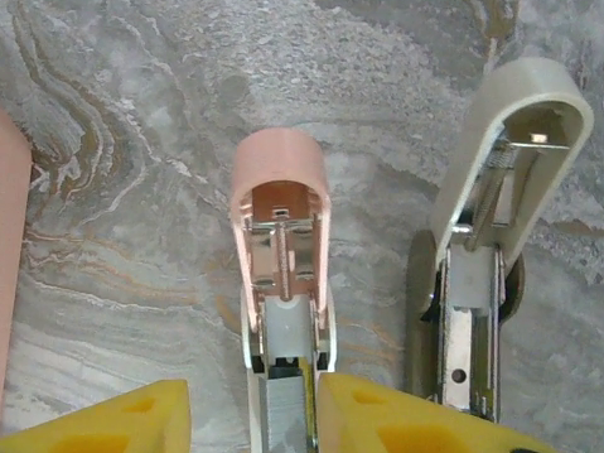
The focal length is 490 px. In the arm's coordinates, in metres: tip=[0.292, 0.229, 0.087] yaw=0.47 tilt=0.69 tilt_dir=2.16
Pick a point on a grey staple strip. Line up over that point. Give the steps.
Grey staple strip: at (285, 422)
Going straight down, the gripper lands at: (272, 378)
Error right in the image ≈ 0.003 m
Error up in the image ≈ -0.012 m
Image right, in the arm's axes = (cos(yaw), sin(yaw)) = (cos(0.47), sin(0.47)) = (0.892, 0.453)
Image up, in the arm's axes = (-sin(yaw), cos(yaw)) = (-0.453, 0.892)
Move = error right × image right + error up × image up = 0.003 × (0.892, 0.453) + (-0.012) × (-0.453, 0.892) = (0.008, -0.009) m
Target = tip + move = (0.292, 0.229) + (0.008, -0.009) = (0.300, 0.220) m
Length of the move = √(0.008² + (-0.009)²) = 0.012 m
Lined up to begin with (within 0.02 m)? 0.012 < 0.02, so yes
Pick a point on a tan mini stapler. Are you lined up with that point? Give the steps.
Tan mini stapler: at (499, 188)
Going straight down, the gripper lands at: (272, 378)
Error right in the image ≈ 0.062 m
Error up in the image ≈ 0.048 m
Image right, in the arm's axes = (cos(yaw), sin(yaw)) = (cos(0.47), sin(0.47)) = (0.892, 0.453)
Image up, in the arm's axes = (-sin(yaw), cos(yaw)) = (-0.453, 0.892)
Move = error right × image right + error up × image up = 0.062 × (0.892, 0.453) + 0.048 × (-0.453, 0.892) = (0.034, 0.071) m
Target = tip + move = (0.292, 0.229) + (0.034, 0.071) = (0.326, 0.300) m
Length of the move = √(0.034² + 0.071²) = 0.079 m
Lined up (within 0.02 m)? 0.079 ≥ 0.02, so no
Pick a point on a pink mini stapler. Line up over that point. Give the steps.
Pink mini stapler: at (279, 289)
Going straight down, the gripper lands at: (272, 378)
Error right in the image ≈ 0.004 m
Error up in the image ≈ 0.025 m
Image right, in the arm's axes = (cos(yaw), sin(yaw)) = (cos(0.47), sin(0.47)) = (0.892, 0.453)
Image up, in the arm's axes = (-sin(yaw), cos(yaw)) = (-0.453, 0.892)
Move = error right × image right + error up × image up = 0.004 × (0.892, 0.453) + 0.025 × (-0.453, 0.892) = (-0.008, 0.024) m
Target = tip + move = (0.292, 0.229) + (-0.008, 0.024) = (0.284, 0.253) m
Length of the move = √((-0.008)² + 0.024²) = 0.025 m
Lined up to begin with (within 0.02 m)? 0.025 ≥ 0.02, so no
